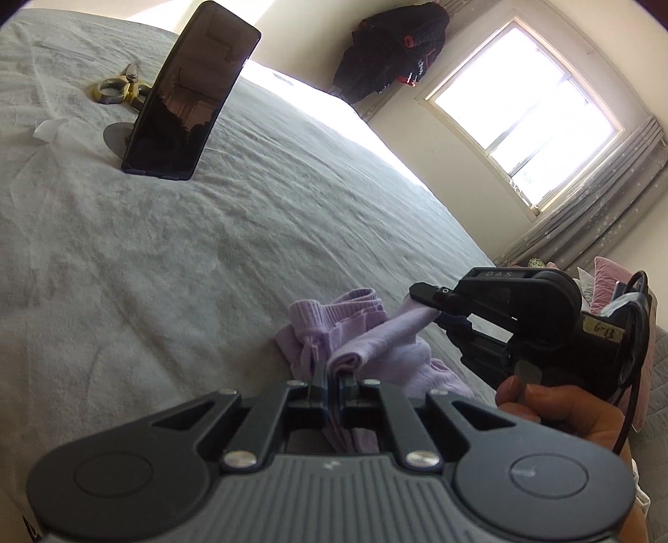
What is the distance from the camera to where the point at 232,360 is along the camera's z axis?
6.91 inches

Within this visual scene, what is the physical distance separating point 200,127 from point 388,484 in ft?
0.988

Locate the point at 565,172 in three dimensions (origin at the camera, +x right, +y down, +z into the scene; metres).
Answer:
(2.078, -1.082, 2.048)

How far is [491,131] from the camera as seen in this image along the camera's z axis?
86.56 inches

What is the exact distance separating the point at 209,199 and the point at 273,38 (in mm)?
1879

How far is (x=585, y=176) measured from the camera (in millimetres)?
1801

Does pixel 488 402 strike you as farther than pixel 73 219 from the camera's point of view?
Yes

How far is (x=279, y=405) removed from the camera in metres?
0.085

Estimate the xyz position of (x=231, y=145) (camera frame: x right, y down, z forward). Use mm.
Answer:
(-130, -192, 356)

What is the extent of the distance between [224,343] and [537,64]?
10.565 ft

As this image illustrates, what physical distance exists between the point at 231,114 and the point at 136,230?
349 mm

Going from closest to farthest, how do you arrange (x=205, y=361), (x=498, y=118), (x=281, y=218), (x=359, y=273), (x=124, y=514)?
(x=124, y=514)
(x=205, y=361)
(x=281, y=218)
(x=359, y=273)
(x=498, y=118)

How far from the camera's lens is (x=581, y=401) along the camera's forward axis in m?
0.125

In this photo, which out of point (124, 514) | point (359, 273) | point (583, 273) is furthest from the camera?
point (583, 273)

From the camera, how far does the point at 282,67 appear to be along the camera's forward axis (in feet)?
5.547

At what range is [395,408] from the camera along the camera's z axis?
84 mm

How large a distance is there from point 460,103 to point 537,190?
1024 millimetres

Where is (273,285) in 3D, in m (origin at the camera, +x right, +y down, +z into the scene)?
(-0.046, -0.007, 0.246)

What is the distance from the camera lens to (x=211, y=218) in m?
0.242

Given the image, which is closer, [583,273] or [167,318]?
[167,318]

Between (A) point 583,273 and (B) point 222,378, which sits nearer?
(B) point 222,378

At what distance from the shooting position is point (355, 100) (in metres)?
2.096

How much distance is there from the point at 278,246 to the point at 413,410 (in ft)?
0.746
